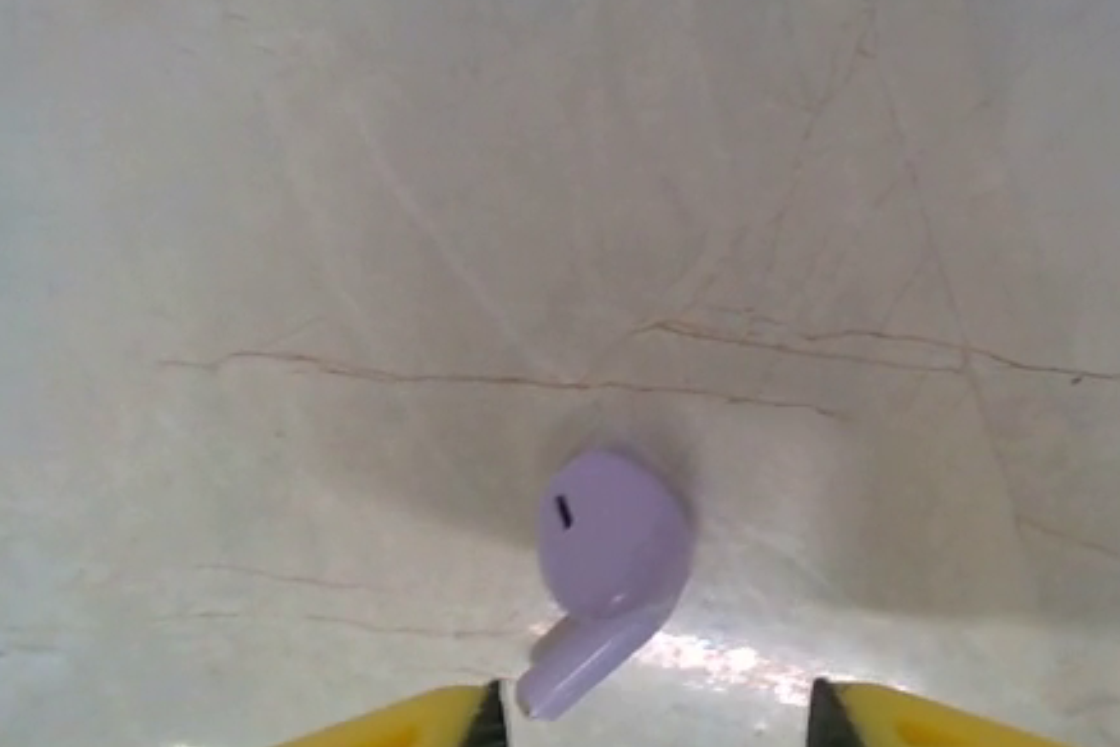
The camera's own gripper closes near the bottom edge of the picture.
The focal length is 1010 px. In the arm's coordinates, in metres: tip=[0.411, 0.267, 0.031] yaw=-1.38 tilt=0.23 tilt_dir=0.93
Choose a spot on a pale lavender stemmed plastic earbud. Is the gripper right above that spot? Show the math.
Pale lavender stemmed plastic earbud: at (614, 533)
Spot straight below the gripper: (679, 635)
Error right in the picture: about -0.006 m
Error up in the picture: about 0.013 m
Picture right, in the arm's axes = (cos(yaw), sin(yaw)) = (cos(-1.38), sin(-1.38)) = (0.190, -0.982)
Picture up, in the arm's axes = (-sin(yaw), cos(yaw)) = (0.982, 0.190)
Move = error right * picture right + error up * picture up = -0.006 * (0.190, -0.982) + 0.013 * (0.982, 0.190) = (0.012, 0.008) m
Goal = tip + move = (0.411, 0.267) + (0.012, 0.008) = (0.423, 0.275) m
Distance to move = sqrt(0.012^2 + 0.008^2) = 0.014 m
Lined up (within 0.02 m)? 0.014 < 0.02, so yes
